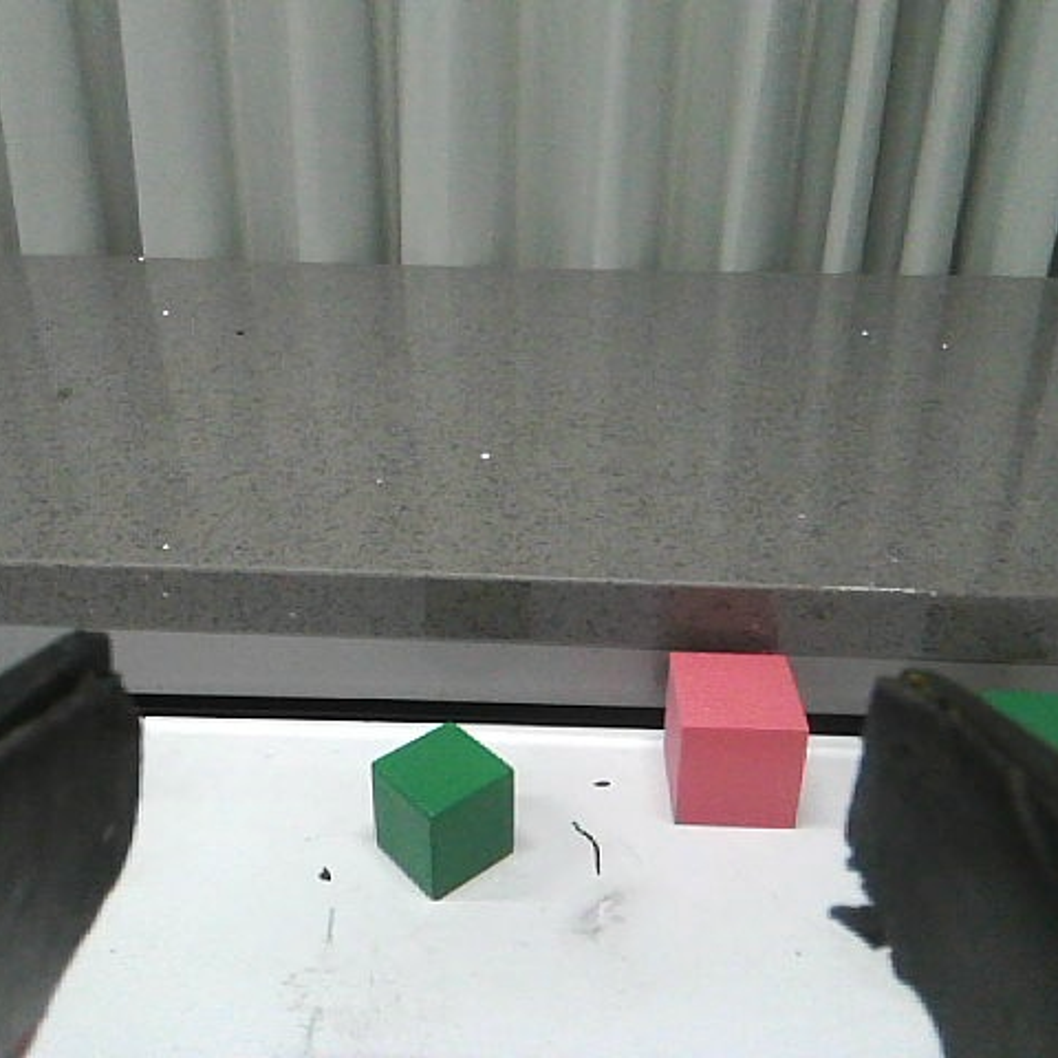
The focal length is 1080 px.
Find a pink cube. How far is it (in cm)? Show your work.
Location: (732, 728)
Edge pixels: (732, 826), (739, 656)
Size in the image = sqrt((739 - 732)**2 + (826 - 656)**2) = 170 px
True size ~ 8.2 cm
Depth = focal length * true size / size in the image = 1080 * 8.2 / 170 = 52.1 cm
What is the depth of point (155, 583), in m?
0.57
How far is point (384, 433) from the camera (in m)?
0.73
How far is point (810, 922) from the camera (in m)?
0.48
